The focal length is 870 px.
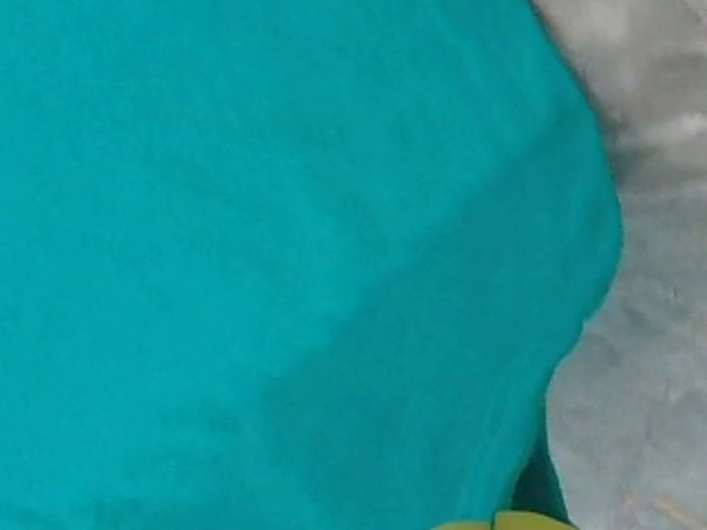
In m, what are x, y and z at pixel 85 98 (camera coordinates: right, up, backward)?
(-0.069, 0.044, -0.236)

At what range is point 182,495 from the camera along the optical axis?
251 millimetres

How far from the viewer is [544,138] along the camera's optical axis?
0.552 ft

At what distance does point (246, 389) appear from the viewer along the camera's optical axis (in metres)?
0.228

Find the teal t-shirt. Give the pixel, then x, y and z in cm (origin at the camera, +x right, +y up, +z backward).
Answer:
(149, 146), at (-5.1, 3.0, -22.8)

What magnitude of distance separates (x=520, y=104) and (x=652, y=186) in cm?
3.1

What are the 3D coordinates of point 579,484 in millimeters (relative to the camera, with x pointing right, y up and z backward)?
(51, -50, -191)

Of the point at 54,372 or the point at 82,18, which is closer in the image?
the point at 82,18

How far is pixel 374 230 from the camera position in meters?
0.196

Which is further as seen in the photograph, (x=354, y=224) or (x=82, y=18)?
(x=82, y=18)

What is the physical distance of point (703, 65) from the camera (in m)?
0.151

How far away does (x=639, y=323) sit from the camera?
0.172 meters

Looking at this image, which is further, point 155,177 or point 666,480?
point 155,177

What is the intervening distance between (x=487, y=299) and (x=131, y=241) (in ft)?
0.341

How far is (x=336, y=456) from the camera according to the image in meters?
0.217

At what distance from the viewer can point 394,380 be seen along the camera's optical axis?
203 mm

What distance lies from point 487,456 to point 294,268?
0.063 meters

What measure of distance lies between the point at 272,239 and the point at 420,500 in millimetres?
71
